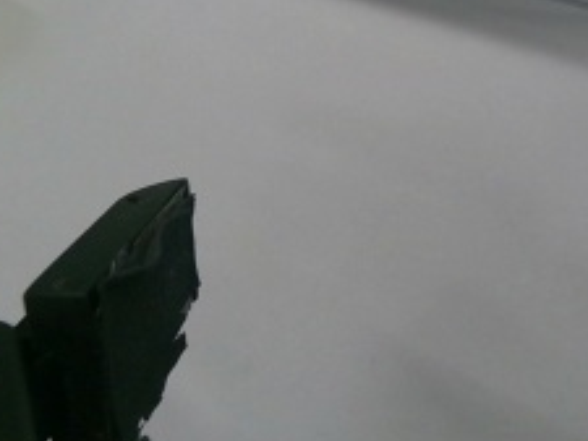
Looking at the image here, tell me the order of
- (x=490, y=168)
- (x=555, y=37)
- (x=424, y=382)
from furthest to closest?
(x=555, y=37)
(x=490, y=168)
(x=424, y=382)

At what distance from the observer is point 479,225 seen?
0.561ft

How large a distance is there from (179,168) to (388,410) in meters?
0.109

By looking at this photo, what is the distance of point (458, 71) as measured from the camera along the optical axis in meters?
0.208

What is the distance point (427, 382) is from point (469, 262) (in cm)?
3.8

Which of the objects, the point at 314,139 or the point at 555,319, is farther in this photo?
the point at 314,139

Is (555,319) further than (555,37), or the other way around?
(555,37)

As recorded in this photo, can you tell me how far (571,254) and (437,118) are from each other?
0.066m

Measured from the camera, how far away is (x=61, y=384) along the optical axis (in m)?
0.071

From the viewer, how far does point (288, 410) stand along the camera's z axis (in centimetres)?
15.2

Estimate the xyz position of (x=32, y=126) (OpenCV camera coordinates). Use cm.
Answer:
(-10.0, -3.7, 22.7)

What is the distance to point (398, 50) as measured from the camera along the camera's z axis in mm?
220

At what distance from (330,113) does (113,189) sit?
0.266 feet

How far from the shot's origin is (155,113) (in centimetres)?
22.1

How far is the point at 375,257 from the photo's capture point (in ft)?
0.564

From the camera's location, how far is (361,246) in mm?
175

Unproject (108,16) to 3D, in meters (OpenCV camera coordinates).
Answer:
(-0.084, -0.093, 0.261)

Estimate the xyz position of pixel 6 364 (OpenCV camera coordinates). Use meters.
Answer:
(-0.031, 0.015, 0.065)

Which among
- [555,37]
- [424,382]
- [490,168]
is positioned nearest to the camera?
[424,382]

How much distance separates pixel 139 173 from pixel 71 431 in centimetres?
14.2

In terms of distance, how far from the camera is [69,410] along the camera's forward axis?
7.2 centimetres

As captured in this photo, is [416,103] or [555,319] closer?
[555,319]
